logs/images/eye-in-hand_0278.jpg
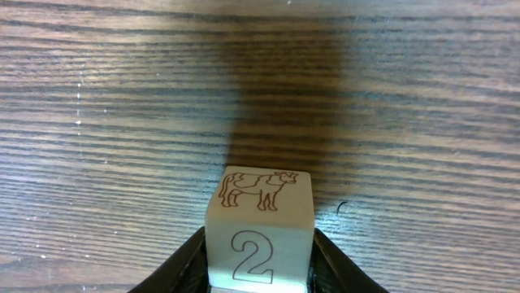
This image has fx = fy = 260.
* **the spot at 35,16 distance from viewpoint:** 8.7cm
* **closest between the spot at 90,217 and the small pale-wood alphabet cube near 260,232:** the small pale-wood alphabet cube near 260,232
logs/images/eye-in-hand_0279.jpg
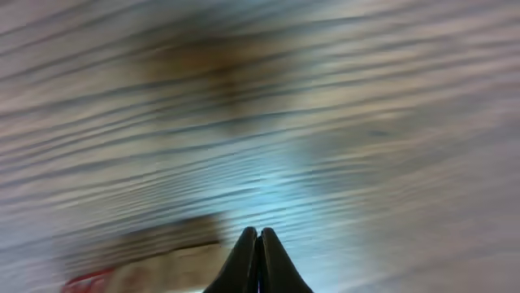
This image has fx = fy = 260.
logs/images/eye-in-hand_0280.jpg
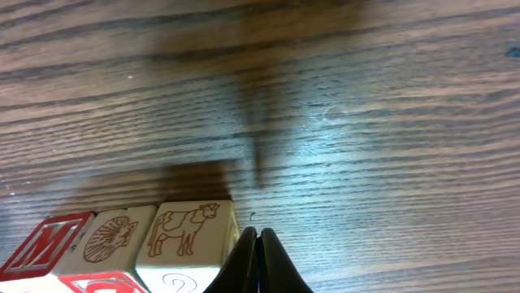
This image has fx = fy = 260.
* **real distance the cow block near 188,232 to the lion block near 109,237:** 3.4cm
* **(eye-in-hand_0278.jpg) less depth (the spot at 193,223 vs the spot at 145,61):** the spot at 145,61
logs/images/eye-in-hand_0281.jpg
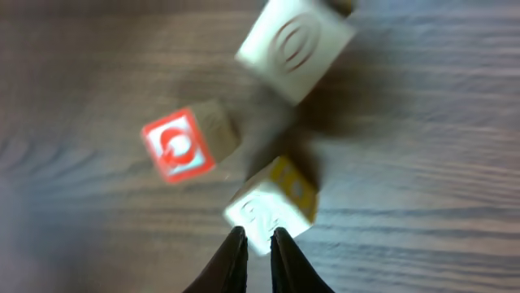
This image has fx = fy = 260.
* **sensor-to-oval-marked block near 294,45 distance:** 9.1cm
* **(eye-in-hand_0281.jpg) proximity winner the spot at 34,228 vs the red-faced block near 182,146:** the red-faced block near 182,146
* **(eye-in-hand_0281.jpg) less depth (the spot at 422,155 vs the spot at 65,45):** the spot at 422,155
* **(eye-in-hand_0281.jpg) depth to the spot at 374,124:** 12.0cm
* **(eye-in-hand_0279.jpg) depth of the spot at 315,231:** 15.2cm
